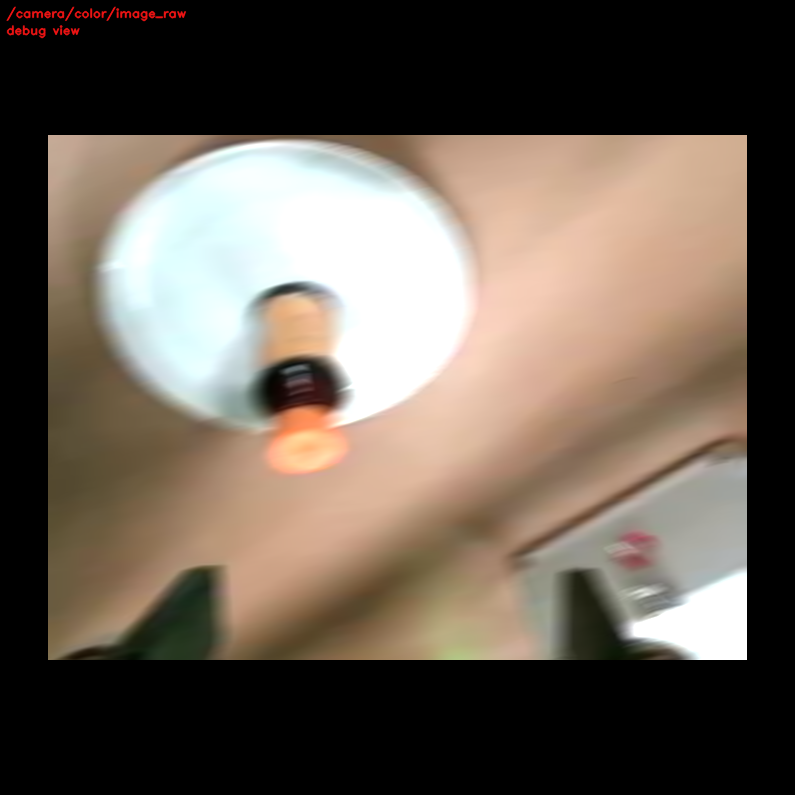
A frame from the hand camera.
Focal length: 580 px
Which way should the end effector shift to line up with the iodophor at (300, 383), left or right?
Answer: left
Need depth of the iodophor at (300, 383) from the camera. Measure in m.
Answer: 0.267
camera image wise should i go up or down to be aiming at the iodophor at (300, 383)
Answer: up
